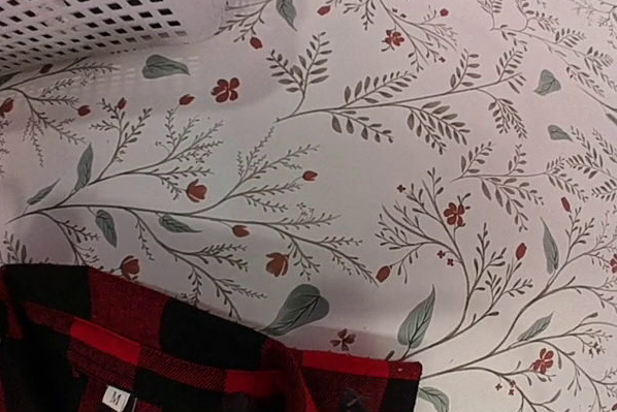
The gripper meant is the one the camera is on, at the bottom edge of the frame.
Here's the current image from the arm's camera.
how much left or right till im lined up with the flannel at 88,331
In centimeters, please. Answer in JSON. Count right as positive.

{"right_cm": -8.9}

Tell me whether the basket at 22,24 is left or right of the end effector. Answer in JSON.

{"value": "left"}

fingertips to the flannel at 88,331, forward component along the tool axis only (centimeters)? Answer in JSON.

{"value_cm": 3.7}

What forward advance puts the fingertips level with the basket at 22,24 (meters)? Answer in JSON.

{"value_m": 0.092}

